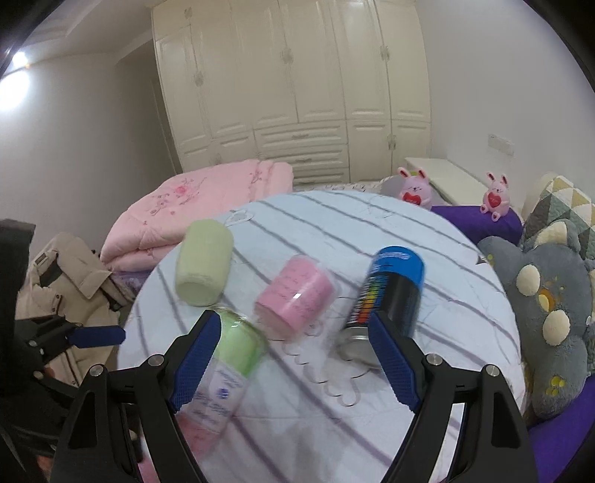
### Does the white label at (x=215, y=399) have to move farther from or closer to the camera to get to the pink cup at (x=302, y=291)?
Farther

### In comparison with the pink cup at (x=302, y=291), is the can at (x=393, y=284) positioned left or right in the photo?
Right

### Is the width of the pink cup at (x=302, y=291) smaller than 1 in? Write 1 for yes and 0 for no.
0

### Compared with the white label at (x=215, y=399), is the can at (x=393, y=284) on the right or the left in the picture?
Right

### In the image, does the white label at (x=215, y=399) appear up or down from the can at (x=393, y=284)?
Down

### The pink cup at (x=302, y=291) doesn't move. Which direction in the frame, up or down, does the white label at (x=215, y=399) have to travel to reach it?
Up

